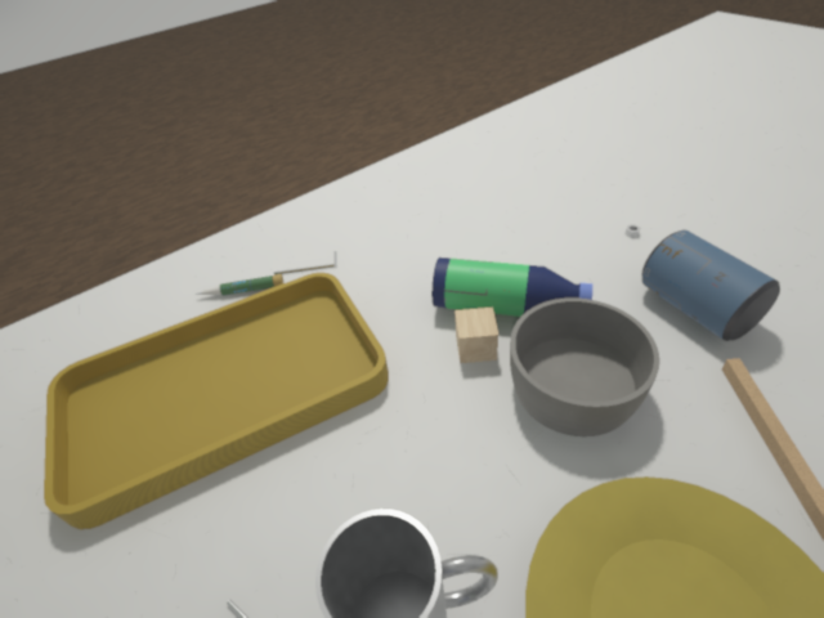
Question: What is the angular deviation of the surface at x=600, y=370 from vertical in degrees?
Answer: 90

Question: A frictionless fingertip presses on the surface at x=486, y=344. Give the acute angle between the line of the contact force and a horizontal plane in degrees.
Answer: 0

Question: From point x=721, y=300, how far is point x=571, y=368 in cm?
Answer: 15.7

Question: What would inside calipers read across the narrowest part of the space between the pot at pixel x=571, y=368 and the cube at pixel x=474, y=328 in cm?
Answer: 1.6

